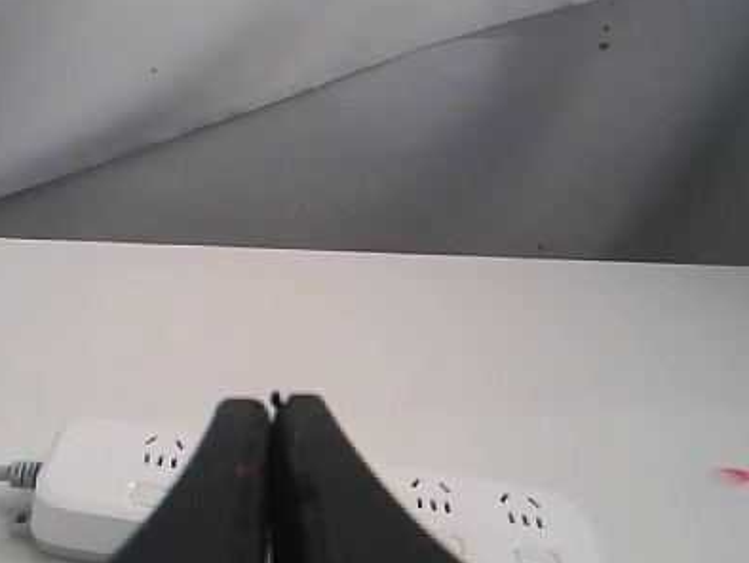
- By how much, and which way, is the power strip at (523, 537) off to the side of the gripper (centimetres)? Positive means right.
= +11.2
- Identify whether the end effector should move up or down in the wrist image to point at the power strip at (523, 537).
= down
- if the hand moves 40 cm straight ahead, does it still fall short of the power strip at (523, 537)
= nope
